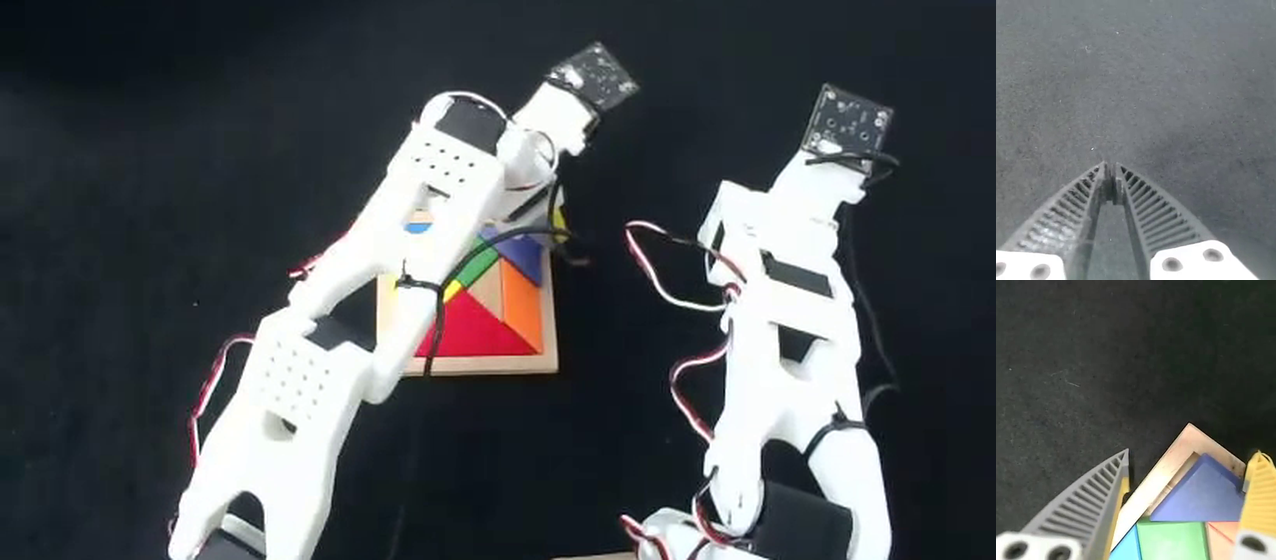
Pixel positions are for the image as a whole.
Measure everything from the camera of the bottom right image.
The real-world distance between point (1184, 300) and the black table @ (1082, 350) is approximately 5.3 centimeters.
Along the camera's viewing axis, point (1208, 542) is 13.0 centimeters out.
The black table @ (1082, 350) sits 13.1 centimeters from the camera.
